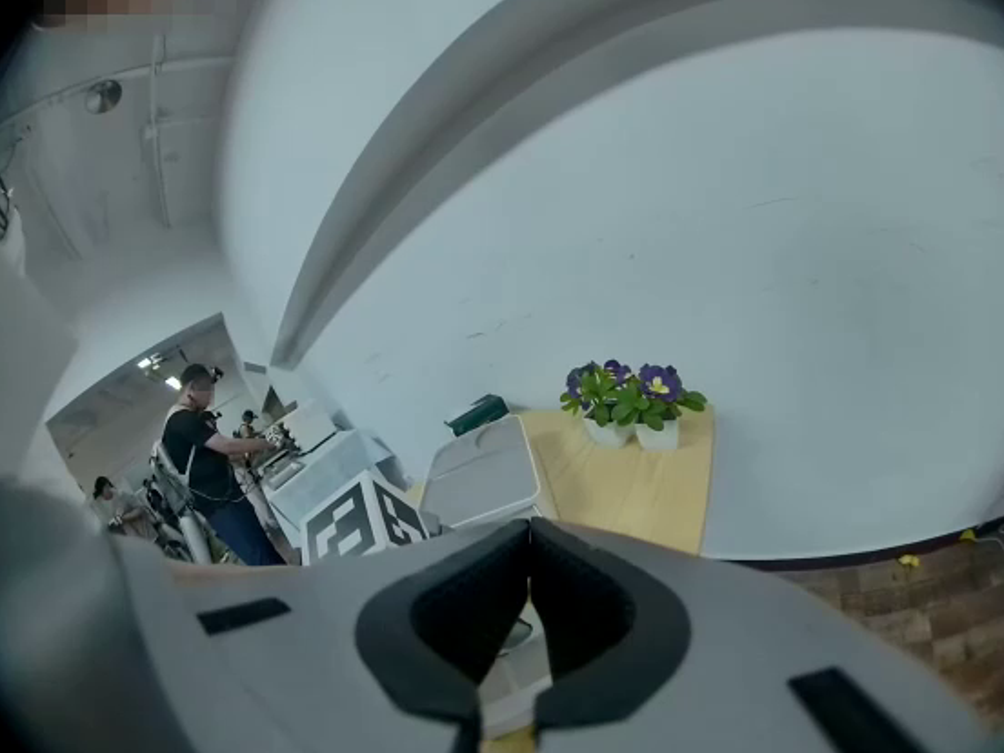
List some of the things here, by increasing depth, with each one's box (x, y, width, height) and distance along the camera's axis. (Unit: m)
1. purple potted flower: [611, 364, 97, 85], 0.355 m
2. clear plastic container: [420, 415, 137, 114], 0.412 m
3. purple potted flower: [560, 360, 75, 87], 0.438 m
4. dark green object: [446, 395, 63, 42], 0.699 m

